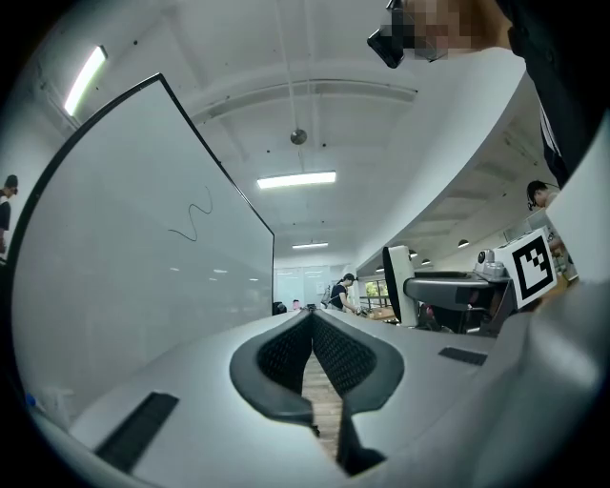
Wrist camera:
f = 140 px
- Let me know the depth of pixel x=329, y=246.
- 20.4 feet
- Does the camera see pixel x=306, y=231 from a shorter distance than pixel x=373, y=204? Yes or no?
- no
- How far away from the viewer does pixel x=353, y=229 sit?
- 19.3 feet
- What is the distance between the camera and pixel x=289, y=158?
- 8.9 feet
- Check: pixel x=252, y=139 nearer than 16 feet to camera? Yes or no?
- yes
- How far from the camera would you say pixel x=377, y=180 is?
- 10.8 feet
